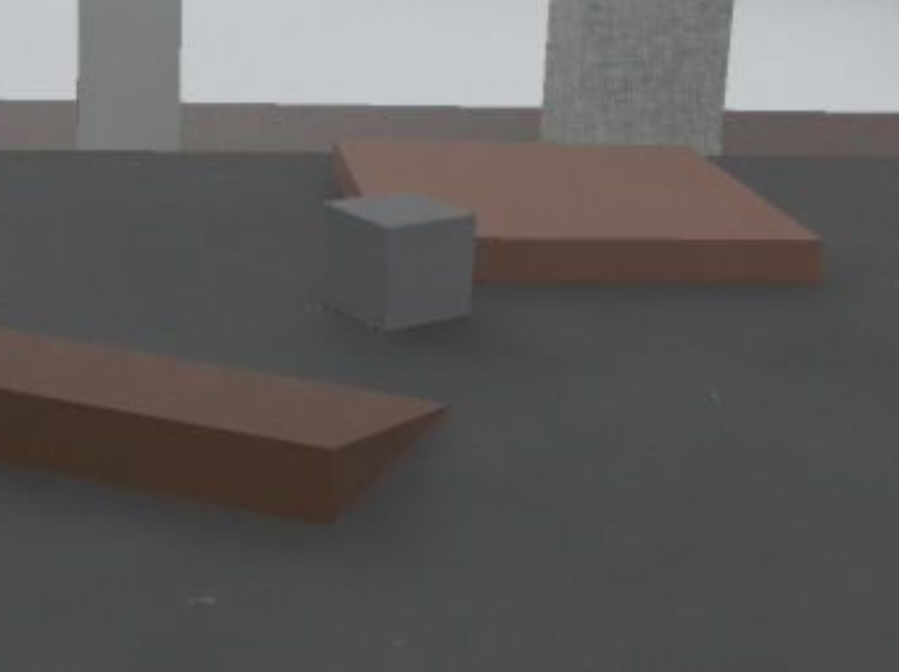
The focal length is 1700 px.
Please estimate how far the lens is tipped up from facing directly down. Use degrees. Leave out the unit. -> 72
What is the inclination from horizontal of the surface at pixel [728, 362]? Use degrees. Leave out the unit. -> 0
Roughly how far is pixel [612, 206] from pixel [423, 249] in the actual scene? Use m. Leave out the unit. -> 0.085
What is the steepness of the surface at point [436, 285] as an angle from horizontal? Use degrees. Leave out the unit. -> 90
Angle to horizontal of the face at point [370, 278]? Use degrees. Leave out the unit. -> 90
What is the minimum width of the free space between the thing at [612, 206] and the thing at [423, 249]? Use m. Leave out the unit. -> 0.007
